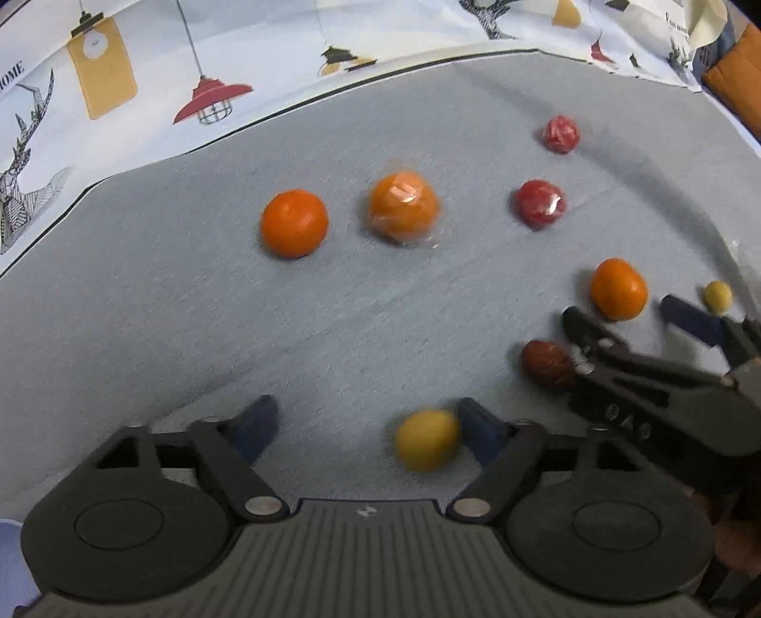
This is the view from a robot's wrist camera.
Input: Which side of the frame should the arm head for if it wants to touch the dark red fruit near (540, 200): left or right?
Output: Right
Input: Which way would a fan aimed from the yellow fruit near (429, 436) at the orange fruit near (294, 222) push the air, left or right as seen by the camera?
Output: Left
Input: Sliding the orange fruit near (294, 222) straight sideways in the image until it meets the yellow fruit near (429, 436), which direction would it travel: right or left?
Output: Right
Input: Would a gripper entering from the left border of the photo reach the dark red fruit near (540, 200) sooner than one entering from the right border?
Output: No
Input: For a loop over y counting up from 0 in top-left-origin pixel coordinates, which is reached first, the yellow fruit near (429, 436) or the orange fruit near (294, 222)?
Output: The orange fruit
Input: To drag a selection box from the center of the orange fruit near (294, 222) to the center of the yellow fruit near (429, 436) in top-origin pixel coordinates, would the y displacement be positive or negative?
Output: Positive
